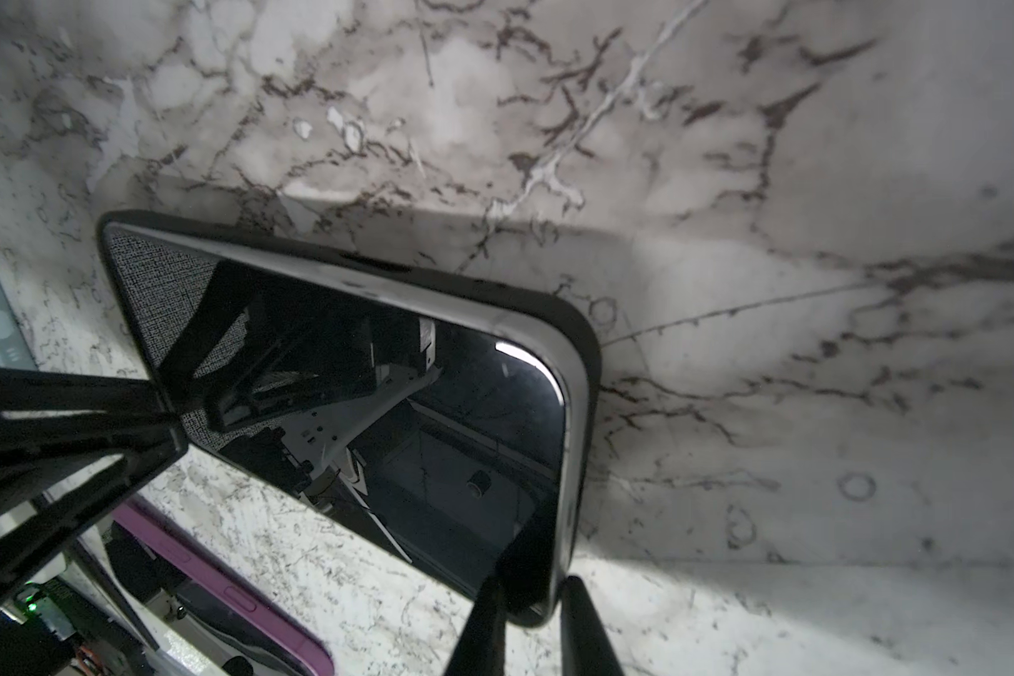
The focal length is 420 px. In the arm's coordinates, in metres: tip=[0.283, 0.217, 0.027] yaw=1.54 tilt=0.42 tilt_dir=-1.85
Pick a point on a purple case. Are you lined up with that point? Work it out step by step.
Purple case: pixel (137, 519)
Where the gripper would land: (532, 597)
Offset right in the image ≈ -0.214 m
Offset up in the image ≈ -0.060 m, ignoring height (the point only appears above the landing spot because of the viewpoint)
Image right, in the arm's axes = (cos(yaw), sin(yaw)) = (cos(1.54), sin(1.54)) = (0.031, 1.000)
Image up, in the arm's axes = (-sin(yaw), cos(yaw)) = (-1.000, 0.031)
Move = offset right * image right + offset up * image up = -0.214 * (0.031, 1.000) + (-0.060) * (-1.000, 0.031) = (0.053, -0.216) m
New position = tip + move = (0.283, 0.217) + (0.053, -0.216) = (0.336, 0.001) m
Length of the move = sqrt(0.053^2 + (-0.216)^2) = 0.222 m
Lined up (within 0.02 m)? 0.222 >= 0.02, so no
